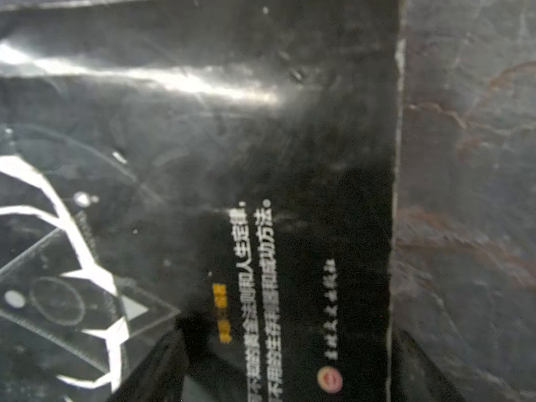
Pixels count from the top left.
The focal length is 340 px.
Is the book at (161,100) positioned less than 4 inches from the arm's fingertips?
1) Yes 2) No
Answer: 1
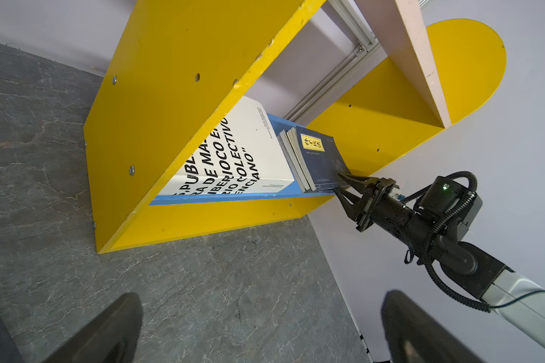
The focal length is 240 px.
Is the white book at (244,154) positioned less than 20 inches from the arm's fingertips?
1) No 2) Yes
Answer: 2
